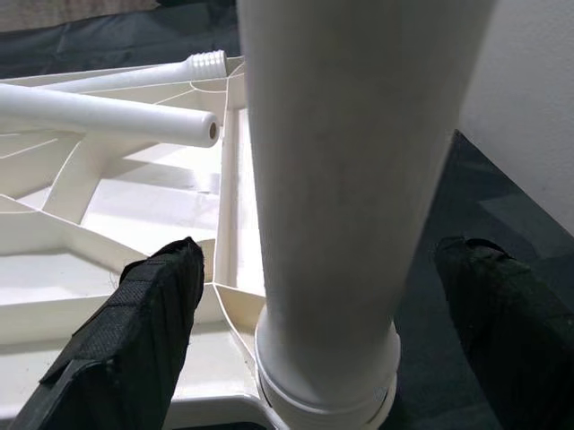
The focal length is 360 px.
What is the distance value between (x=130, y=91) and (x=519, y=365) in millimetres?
371

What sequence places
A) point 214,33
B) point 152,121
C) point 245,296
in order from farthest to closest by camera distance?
1. point 214,33
2. point 152,121
3. point 245,296

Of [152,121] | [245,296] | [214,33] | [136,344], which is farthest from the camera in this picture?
[214,33]

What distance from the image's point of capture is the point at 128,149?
316 mm

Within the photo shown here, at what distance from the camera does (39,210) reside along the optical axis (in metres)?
0.238

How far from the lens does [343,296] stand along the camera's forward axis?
0.276 ft

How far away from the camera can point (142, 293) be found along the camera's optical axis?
7.1 centimetres

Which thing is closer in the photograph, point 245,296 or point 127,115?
point 245,296

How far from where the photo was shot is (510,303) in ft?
0.232

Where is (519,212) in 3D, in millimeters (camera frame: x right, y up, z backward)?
(165, -1, -258)

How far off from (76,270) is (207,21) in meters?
0.559

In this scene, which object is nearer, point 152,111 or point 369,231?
point 369,231

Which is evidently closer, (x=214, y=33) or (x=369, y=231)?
(x=369, y=231)

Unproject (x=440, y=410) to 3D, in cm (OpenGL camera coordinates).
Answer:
(6.7, -8.7, -15.8)

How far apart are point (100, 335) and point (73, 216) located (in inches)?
9.30

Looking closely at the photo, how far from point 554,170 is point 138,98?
1.161 ft

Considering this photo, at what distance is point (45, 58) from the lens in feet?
1.883

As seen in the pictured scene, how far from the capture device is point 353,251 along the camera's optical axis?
7.6 cm

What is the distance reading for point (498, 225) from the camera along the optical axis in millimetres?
248

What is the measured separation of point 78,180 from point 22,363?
0.491ft

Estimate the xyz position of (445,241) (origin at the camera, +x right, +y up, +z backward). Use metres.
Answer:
(0.042, -0.008, -0.096)

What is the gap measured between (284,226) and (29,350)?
0.597ft

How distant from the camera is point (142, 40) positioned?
0.601m
